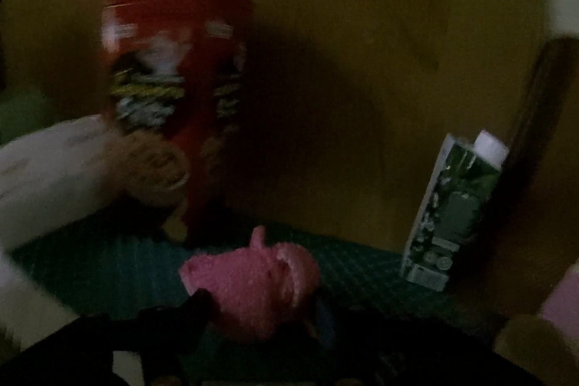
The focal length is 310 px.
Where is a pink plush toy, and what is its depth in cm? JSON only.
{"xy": [260, 287], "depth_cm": 11.8}
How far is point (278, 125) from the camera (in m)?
0.263
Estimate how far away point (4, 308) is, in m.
0.139
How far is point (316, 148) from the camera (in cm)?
26.2
